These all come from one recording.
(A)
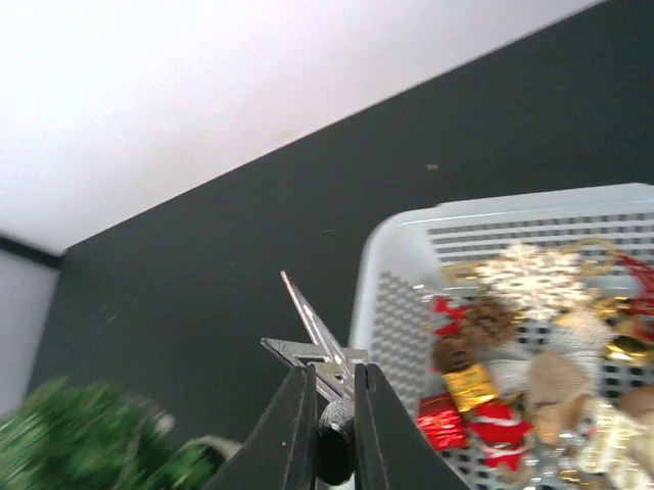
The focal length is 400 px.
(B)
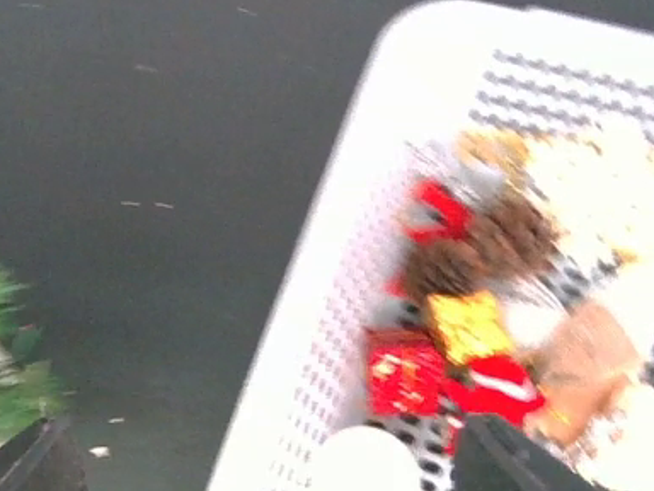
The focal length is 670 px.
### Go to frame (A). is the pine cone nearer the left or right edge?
Right

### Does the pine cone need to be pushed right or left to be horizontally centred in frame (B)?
Left

